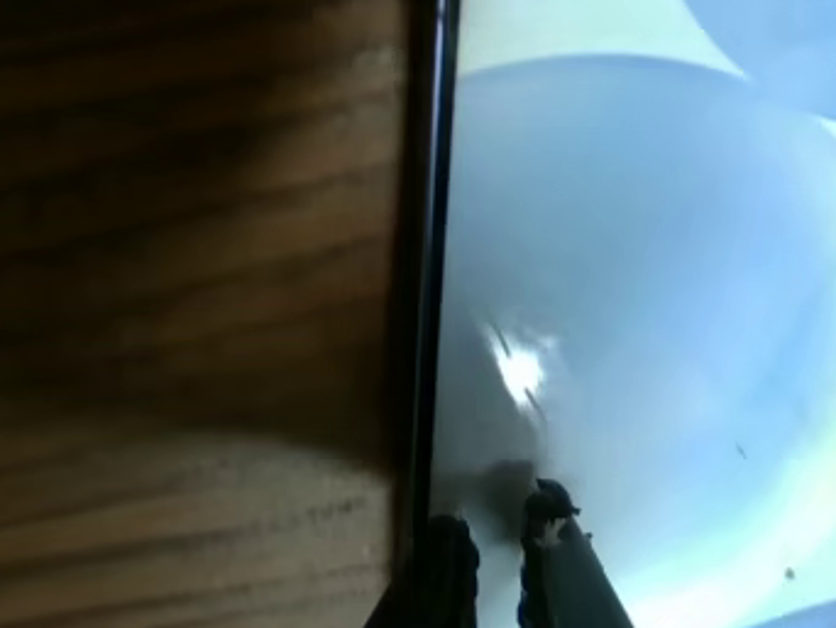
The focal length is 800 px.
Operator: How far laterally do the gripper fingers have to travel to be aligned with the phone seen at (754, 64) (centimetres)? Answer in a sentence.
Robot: Measured sideways from the fingers, the position of the phone seen at (754, 64) is 2.9 centimetres to the right.
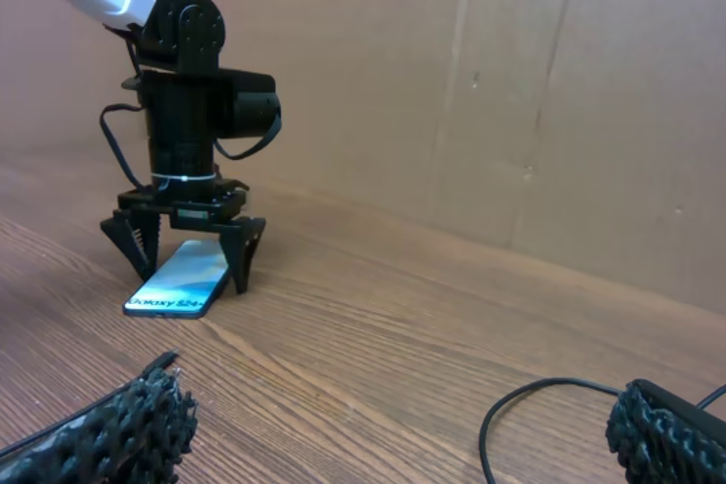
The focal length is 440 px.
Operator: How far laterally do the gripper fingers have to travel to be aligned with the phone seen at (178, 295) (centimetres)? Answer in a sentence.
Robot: Measured sideways from the fingers, the position of the phone seen at (178, 295) is 23.7 centimetres to the left.
